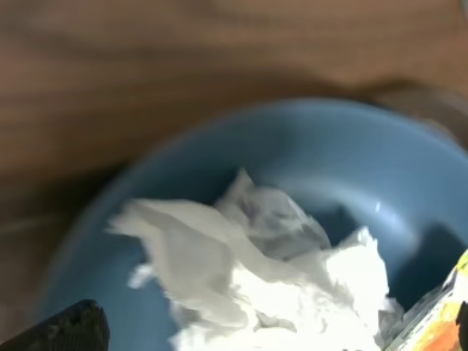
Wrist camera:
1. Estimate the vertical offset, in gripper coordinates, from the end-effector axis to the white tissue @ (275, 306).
down 3.0 centimetres
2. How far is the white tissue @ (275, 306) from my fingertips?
4.6 centimetres
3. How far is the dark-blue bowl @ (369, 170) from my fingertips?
9.6 centimetres
